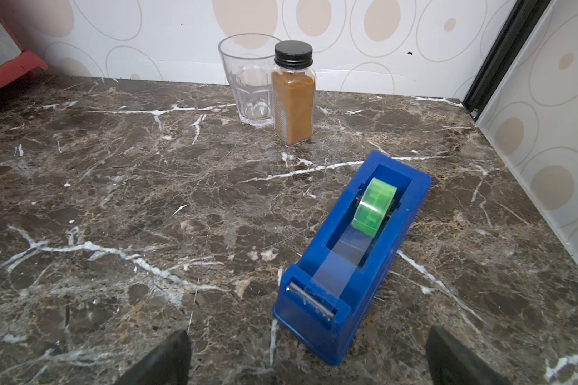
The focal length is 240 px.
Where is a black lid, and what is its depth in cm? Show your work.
Position in the image: (294, 55)
Edges: (275, 54), (312, 54)
Apparent span = 312 - 275 = 37 px
True span ~ 3.9 cm
Distance from the camera = focal length * true span / apparent span = 240 * 3.9 / 37 = 25.3 cm
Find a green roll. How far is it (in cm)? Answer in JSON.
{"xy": [375, 207], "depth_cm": 17.3}
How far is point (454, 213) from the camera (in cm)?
26.8
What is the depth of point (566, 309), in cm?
20.7
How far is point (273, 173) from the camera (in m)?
0.29
